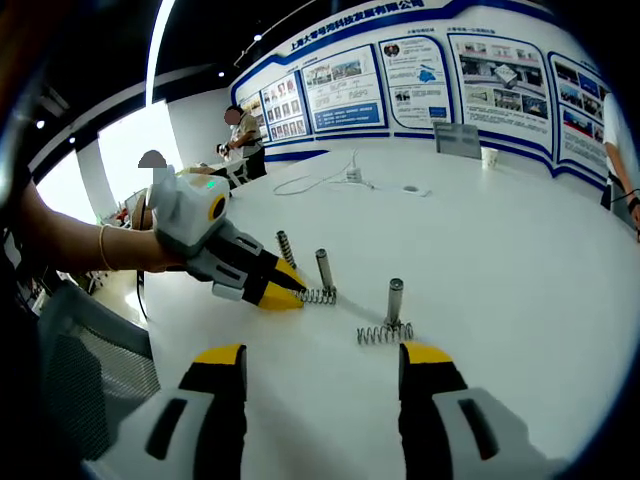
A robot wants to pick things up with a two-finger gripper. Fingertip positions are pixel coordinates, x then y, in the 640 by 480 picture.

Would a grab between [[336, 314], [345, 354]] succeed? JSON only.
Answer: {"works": false, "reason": "misses"}

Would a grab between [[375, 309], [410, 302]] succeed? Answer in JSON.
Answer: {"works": true}

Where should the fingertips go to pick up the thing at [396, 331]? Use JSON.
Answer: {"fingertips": [[364, 318], [423, 301]]}

